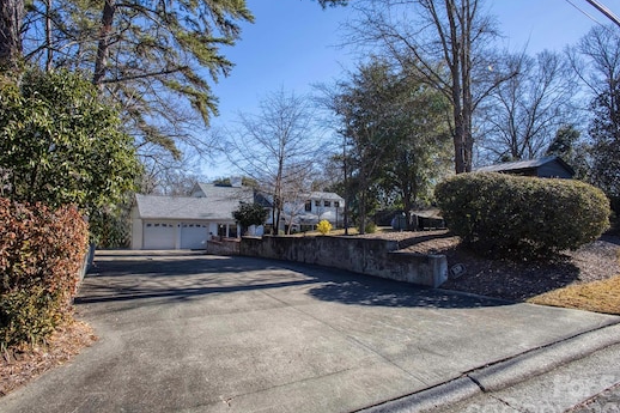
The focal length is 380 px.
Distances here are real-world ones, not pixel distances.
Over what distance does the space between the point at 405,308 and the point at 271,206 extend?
60.5 ft

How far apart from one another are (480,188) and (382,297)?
3224 mm

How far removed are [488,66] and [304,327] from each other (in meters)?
13.1

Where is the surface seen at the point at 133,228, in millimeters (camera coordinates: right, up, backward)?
(-14694, -1764, -30865)

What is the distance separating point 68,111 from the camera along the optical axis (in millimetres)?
5100

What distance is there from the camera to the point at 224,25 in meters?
10.4

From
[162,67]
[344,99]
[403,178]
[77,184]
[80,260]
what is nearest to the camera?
[80,260]

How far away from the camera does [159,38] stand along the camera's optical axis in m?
11.1

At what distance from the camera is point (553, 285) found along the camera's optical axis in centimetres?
668

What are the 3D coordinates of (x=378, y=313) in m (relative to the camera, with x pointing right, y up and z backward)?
(0.96, -1.49, -5.42)

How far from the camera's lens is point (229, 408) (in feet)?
9.17

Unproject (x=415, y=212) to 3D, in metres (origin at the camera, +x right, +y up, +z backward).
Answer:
(7.52, -0.39, -27.28)

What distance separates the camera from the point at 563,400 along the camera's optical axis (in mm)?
3130

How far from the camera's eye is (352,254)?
939 cm

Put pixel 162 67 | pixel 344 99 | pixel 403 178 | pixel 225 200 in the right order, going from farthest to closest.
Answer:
pixel 225 200
pixel 403 178
pixel 344 99
pixel 162 67

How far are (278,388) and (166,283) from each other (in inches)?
215

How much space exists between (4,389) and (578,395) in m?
4.60

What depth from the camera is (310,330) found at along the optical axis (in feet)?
15.0

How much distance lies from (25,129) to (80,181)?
1024 millimetres

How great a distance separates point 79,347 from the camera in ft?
12.7

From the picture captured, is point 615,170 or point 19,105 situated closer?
point 19,105

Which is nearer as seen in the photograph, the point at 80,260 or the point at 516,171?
the point at 80,260

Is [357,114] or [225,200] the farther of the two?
[225,200]
